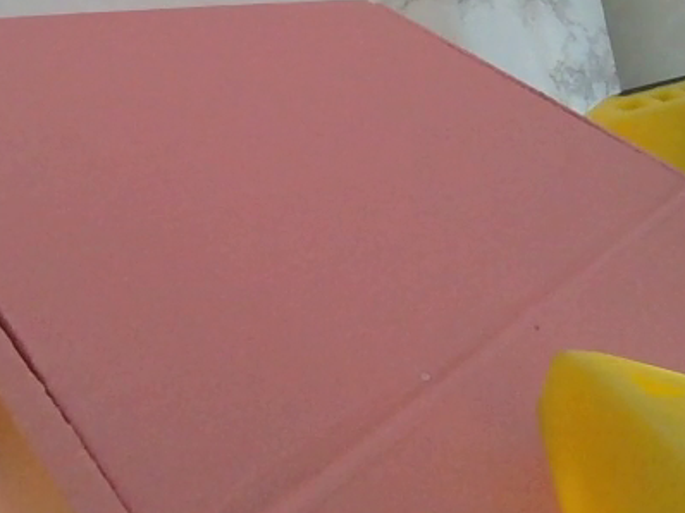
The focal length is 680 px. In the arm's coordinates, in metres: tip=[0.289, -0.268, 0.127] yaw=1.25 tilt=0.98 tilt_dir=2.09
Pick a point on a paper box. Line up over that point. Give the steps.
Paper box: pixel (252, 267)
Where the gripper would land: (250, 384)
Gap right in the image ~ 0.007 m
Gap up in the image ~ 0.016 m
Image right, in the arm's axes = (cos(yaw), sin(yaw)) = (cos(1.25), sin(1.25)) = (0.315, 0.949)
Image up, in the arm's axes = (-sin(yaw), cos(yaw)) = (-0.949, 0.315)
Move = gap right * image right + gap up * image up = 0.007 * (0.315, 0.949) + 0.016 * (-0.949, 0.315) = (-0.013, 0.012) m
Target = tip + move = (0.289, -0.268) + (-0.013, 0.012) = (0.276, -0.256) m
Distance to move = sqrt((-0.013)**2 + 0.012**2) = 0.018 m
Lined up already (within 0.02 m)? 0.018 < 0.02, so yes
